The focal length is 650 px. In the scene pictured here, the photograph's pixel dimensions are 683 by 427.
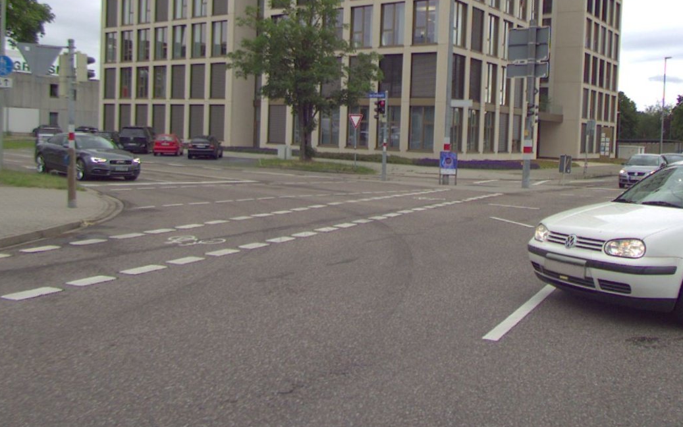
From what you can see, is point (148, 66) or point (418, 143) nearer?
point (418, 143)

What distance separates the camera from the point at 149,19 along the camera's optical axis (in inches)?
2412

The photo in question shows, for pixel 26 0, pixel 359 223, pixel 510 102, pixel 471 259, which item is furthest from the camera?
pixel 510 102

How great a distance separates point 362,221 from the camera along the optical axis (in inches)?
471

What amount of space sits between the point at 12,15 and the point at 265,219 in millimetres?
14016

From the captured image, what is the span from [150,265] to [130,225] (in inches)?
139

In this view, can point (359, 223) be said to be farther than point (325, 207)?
No

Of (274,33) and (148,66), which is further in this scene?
(148,66)

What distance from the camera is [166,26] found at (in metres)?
59.7

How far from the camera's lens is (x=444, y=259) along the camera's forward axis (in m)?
8.42

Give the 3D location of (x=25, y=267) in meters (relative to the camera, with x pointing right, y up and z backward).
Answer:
(-3.43, -0.56, -7.23)

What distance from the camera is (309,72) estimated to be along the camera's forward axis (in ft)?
108

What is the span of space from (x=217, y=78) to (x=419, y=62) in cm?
2036

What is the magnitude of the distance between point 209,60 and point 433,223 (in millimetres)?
48252

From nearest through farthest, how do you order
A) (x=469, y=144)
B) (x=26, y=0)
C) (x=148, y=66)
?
(x=26, y=0)
(x=469, y=144)
(x=148, y=66)

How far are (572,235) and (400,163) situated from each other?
34.5m

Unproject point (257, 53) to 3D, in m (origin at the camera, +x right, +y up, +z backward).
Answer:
(-4.63, 8.47, -35.45)

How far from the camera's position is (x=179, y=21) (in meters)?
58.6

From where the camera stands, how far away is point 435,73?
43.4m

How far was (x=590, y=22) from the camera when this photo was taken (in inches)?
2634

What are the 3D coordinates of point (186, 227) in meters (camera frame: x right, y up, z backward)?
(-2.51, -0.21, -10.73)

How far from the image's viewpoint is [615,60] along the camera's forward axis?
2543 inches

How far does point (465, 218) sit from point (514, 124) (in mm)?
41555
